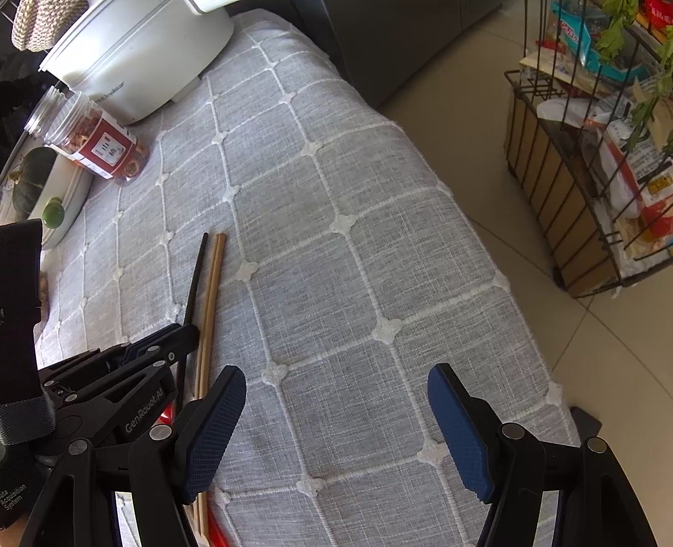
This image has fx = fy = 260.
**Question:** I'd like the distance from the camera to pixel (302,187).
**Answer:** Roughly 8.2 in

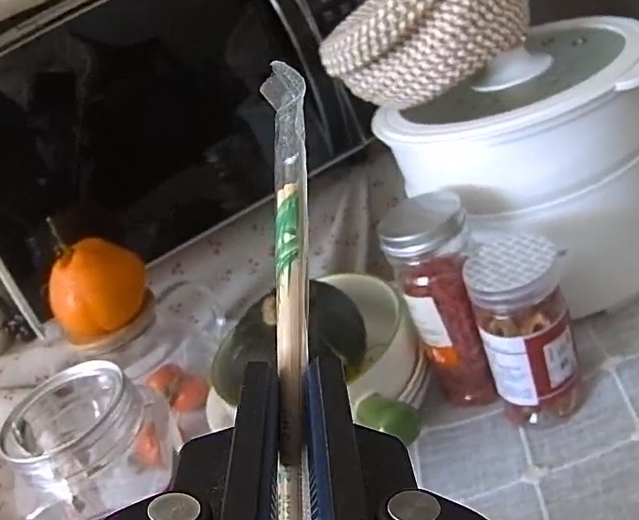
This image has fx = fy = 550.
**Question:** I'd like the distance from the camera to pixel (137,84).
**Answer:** Roughly 22.4 in

